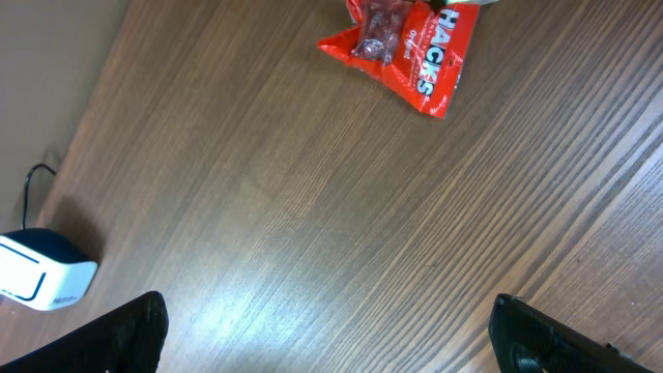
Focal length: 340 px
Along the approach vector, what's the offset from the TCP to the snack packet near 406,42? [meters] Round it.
0.31 m

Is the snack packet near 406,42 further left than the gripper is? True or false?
false

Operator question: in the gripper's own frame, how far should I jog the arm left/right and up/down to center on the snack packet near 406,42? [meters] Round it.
right: 0.08 m; up: 0.06 m

